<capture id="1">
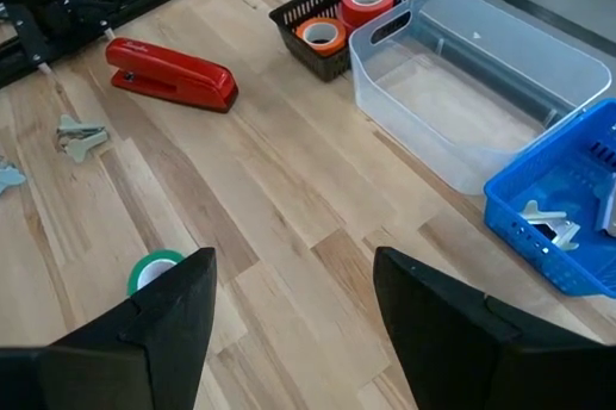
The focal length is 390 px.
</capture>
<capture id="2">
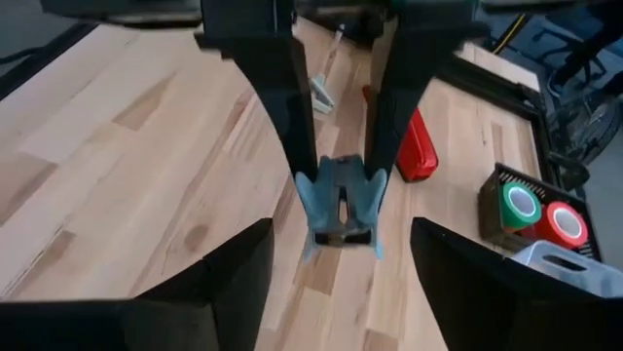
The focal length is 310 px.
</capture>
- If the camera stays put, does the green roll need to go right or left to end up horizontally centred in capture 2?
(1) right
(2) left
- (2) left
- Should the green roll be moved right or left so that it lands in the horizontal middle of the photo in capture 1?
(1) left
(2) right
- (2) right
